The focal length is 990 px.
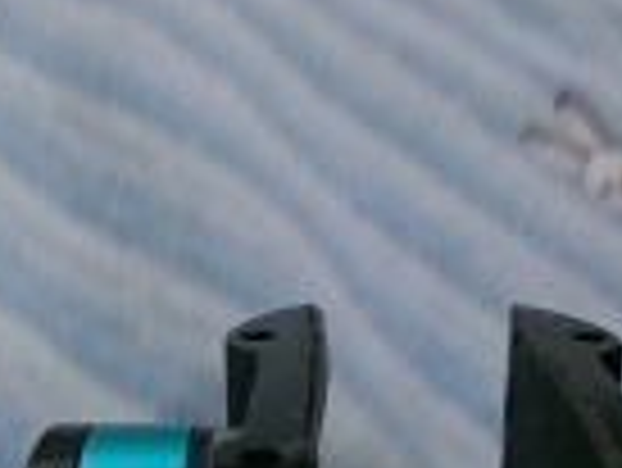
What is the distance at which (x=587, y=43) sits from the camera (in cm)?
23.0

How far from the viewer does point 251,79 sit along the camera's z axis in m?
0.190

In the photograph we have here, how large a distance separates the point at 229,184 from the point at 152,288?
0.028 metres

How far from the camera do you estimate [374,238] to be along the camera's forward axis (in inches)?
6.72

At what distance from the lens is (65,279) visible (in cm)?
14.8

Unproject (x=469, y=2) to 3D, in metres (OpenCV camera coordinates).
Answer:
(0.036, -0.051, 0.228)

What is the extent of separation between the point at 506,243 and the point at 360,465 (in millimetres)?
58

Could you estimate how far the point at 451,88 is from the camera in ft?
0.674

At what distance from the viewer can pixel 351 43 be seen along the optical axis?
8.12 inches

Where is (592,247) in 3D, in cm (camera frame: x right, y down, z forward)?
(5.2, 0.3, 18.3)

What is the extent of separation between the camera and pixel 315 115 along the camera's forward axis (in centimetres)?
18.9

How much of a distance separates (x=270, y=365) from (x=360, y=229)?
82 mm

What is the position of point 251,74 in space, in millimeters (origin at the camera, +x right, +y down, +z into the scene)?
(-11, -30, 192)

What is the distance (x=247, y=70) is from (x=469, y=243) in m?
0.054

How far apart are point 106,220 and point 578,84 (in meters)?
0.112

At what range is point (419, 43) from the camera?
21.3 centimetres

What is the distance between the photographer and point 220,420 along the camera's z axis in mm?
136

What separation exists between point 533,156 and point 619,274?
31mm
